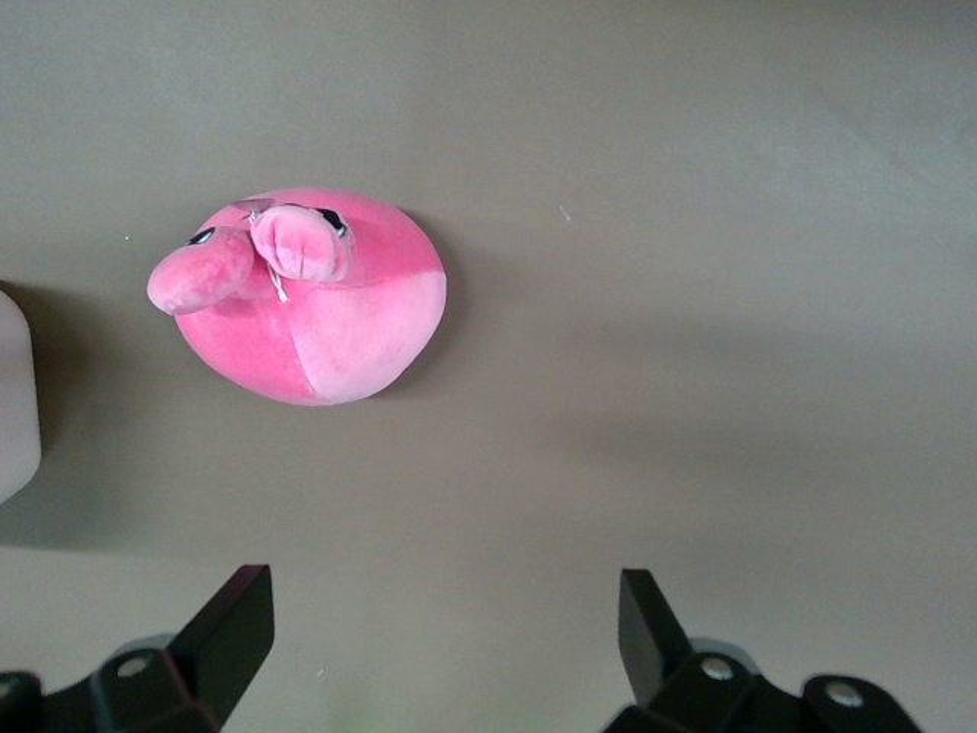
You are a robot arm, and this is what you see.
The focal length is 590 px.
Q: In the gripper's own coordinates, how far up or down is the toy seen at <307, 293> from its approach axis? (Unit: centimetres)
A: 8.2 cm up
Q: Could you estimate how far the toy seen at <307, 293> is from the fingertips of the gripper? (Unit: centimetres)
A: approximately 23.6 cm
